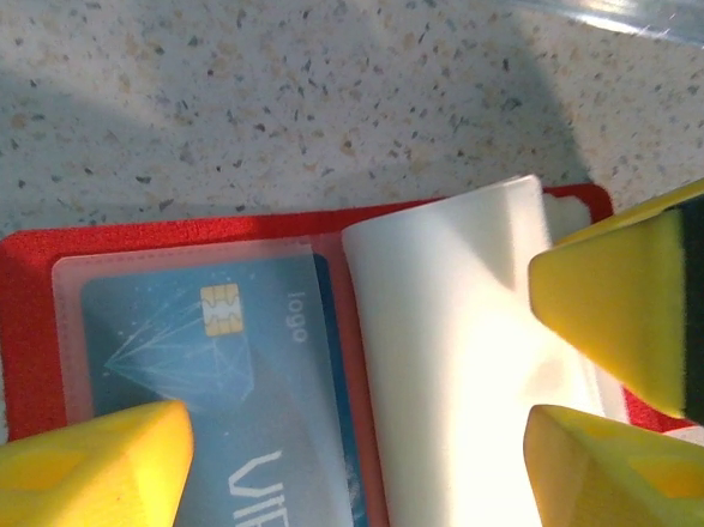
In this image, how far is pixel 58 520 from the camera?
54mm

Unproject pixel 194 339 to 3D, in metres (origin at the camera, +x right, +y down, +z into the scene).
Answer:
(-0.036, 0.018, 0.108)

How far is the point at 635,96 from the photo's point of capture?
15.0 cm

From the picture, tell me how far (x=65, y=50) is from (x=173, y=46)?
2.4cm

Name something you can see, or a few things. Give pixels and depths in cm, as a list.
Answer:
- holder (26,331): 10.1 cm

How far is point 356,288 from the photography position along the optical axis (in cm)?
11.7

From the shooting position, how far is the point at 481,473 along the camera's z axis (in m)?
0.111

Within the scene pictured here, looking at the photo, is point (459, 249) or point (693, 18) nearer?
point (459, 249)

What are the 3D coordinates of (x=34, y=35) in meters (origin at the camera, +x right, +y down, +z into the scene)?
(-0.074, -0.053, 0.107)

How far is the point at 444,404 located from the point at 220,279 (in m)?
0.060

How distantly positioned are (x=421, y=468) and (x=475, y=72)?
0.359 feet

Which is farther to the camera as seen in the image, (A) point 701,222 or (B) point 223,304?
(B) point 223,304

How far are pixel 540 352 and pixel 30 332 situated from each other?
119 mm

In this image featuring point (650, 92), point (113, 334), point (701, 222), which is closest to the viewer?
point (701, 222)

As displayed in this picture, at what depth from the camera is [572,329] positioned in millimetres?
97

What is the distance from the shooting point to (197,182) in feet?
0.373

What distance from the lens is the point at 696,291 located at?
0.073 m

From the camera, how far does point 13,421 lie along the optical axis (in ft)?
0.325
